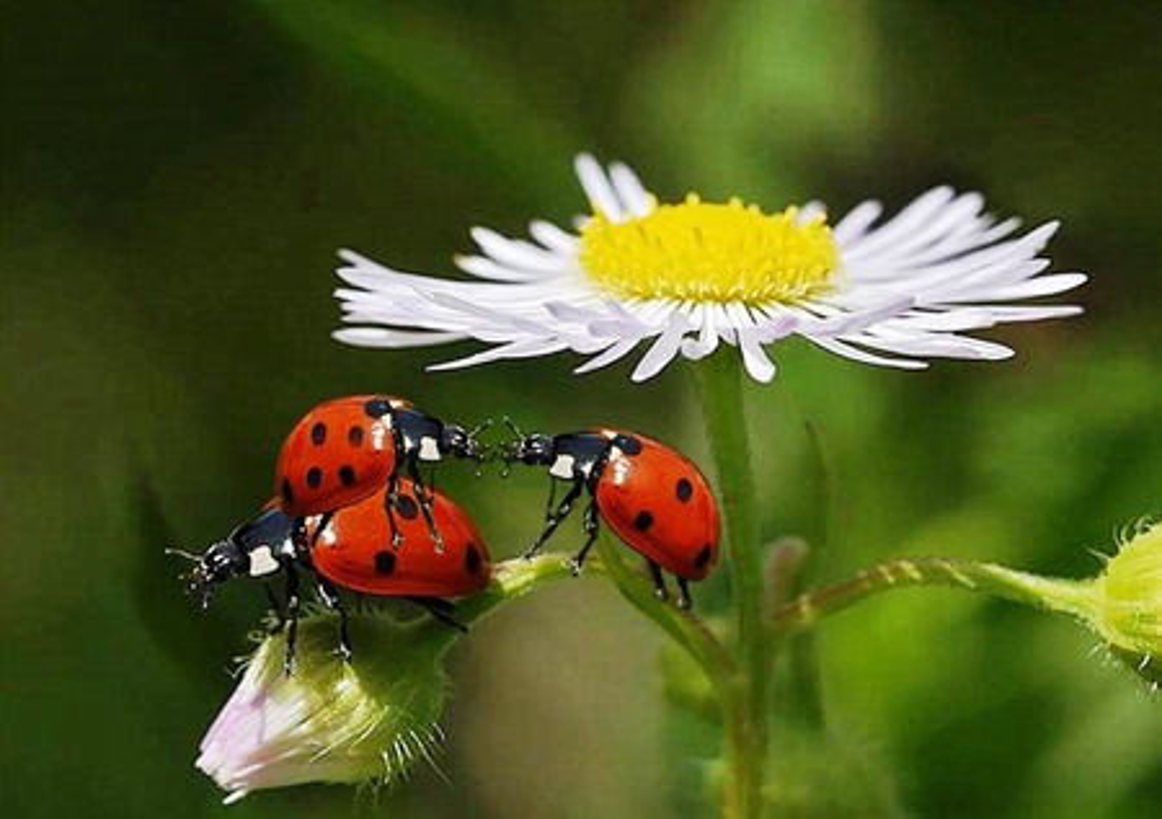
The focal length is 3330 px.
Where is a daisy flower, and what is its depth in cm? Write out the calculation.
Pixel: (719, 285)
Opposite edges: (336, 295), (1080, 275)
Size in pixels = √((1080 - 336)² + (295 - 275)²) = 744 px
Actual size ≈ 2.2 cm
Distance from the camera = focal length × actual size / size in pixels = 3330 × 2.2 / 744 = 9.8 cm
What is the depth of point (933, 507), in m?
0.117
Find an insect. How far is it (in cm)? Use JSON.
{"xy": [352, 559], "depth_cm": 8.6}
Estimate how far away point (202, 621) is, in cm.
10.7
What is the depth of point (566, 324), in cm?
8.9
